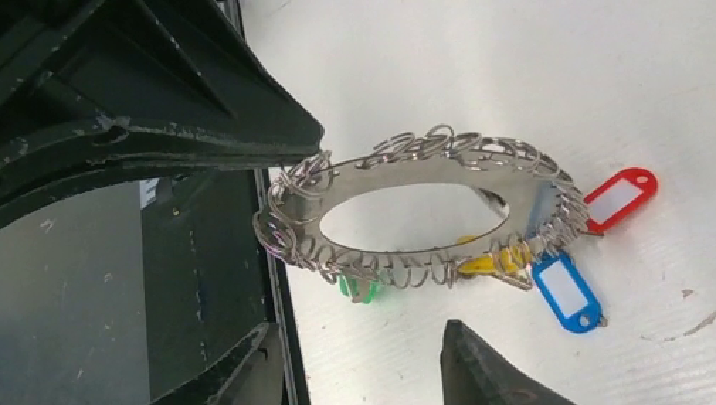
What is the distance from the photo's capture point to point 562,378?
309mm

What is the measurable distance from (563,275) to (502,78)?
0.441 ft

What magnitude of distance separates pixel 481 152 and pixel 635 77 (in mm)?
161

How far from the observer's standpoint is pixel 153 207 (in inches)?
21.72

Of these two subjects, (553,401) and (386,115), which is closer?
(553,401)

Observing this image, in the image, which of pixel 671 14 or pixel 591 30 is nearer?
pixel 671 14

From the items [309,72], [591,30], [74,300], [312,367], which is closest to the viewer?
[591,30]

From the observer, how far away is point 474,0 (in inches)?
16.64

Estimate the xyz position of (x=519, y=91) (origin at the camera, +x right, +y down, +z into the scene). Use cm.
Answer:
(9.9, -6.7, 38.0)

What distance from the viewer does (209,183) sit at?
1.701ft

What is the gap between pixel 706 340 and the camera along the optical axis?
278mm

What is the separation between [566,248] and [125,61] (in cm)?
24.2

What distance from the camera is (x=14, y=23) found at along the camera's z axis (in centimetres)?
15.9

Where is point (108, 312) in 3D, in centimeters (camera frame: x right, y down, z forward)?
(-22.5, 10.0, 54.6)

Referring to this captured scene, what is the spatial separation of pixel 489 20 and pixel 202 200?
26.9 cm

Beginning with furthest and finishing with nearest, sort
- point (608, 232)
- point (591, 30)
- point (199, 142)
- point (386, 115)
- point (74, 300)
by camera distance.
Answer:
1. point (74, 300)
2. point (386, 115)
3. point (591, 30)
4. point (608, 232)
5. point (199, 142)

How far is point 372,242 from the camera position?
404 mm

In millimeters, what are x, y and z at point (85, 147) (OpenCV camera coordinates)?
(-71, -14, 162)

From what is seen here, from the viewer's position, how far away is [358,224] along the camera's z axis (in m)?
0.416

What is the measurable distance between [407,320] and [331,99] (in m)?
0.186

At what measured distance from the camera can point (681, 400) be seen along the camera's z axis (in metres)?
0.276

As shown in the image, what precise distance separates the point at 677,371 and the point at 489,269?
0.107 metres

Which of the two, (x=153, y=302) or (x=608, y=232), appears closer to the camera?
(x=608, y=232)
